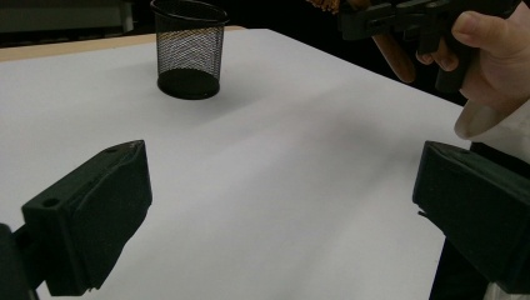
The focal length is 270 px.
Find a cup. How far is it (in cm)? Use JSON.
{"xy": [190, 20], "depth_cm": 28.3}
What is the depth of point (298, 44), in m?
0.634
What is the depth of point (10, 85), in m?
0.296
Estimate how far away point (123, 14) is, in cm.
161.3
